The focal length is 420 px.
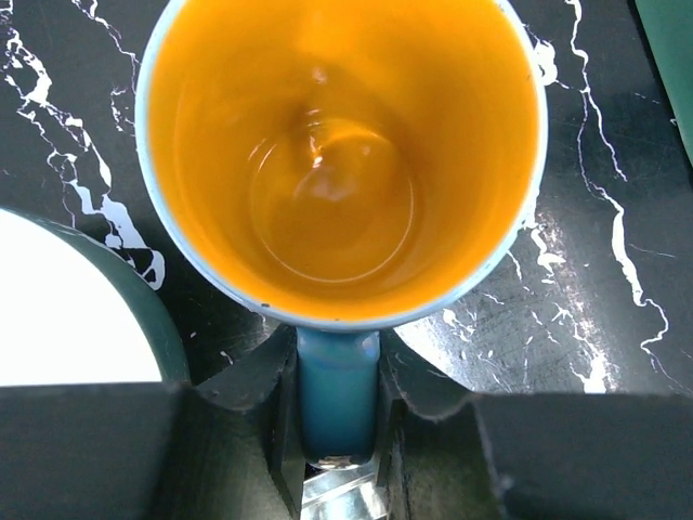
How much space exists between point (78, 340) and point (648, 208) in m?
0.254

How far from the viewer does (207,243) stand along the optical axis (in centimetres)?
9.4

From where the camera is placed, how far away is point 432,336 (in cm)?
21.0

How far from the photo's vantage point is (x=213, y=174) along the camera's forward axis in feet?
0.379

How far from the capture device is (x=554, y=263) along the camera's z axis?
209 mm

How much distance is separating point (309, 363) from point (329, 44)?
0.084 meters

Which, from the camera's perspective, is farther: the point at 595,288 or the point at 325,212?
the point at 595,288

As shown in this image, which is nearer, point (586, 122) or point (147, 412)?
point (147, 412)

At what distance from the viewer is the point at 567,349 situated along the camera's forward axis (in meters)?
0.212

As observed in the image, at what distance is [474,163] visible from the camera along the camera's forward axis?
0.342ft

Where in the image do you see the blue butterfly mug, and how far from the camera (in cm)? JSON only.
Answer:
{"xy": [335, 163], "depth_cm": 14.8}

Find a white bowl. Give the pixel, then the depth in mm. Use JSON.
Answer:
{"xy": [65, 304], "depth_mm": 138}

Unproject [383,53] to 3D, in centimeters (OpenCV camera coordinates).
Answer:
(1.0, -5.6, 11.2)

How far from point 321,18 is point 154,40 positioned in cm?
4.1

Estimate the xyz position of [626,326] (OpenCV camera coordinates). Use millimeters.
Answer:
(141, 32, 212)

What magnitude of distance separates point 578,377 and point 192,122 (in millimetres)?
212

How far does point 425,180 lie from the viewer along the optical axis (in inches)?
5.32

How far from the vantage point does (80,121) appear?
201 mm

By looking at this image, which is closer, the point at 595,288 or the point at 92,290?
the point at 92,290
